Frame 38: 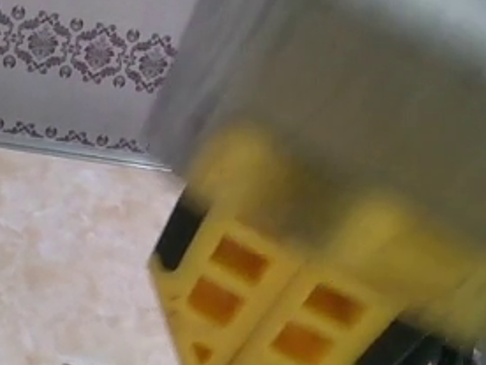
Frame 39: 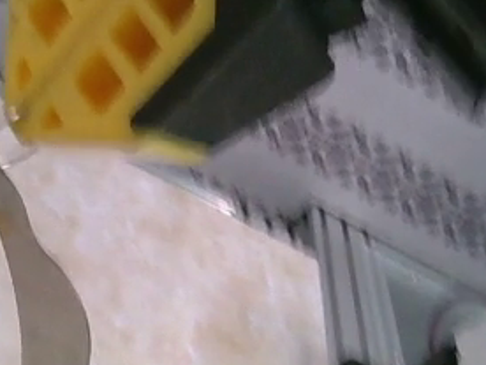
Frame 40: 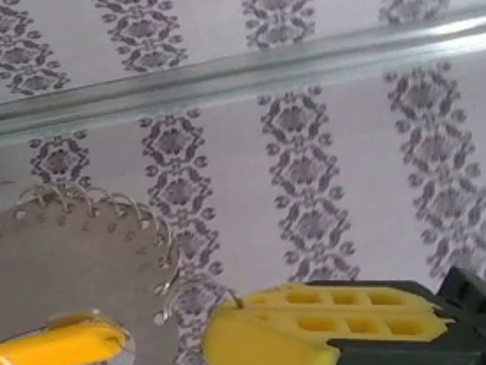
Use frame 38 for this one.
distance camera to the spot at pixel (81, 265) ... 574 millimetres
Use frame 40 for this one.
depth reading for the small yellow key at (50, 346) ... 195 millimetres
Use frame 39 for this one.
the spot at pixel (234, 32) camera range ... 113 millimetres
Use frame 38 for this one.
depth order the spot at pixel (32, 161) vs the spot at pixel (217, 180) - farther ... the spot at pixel (32, 161)
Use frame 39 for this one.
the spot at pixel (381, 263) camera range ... 797 millimetres
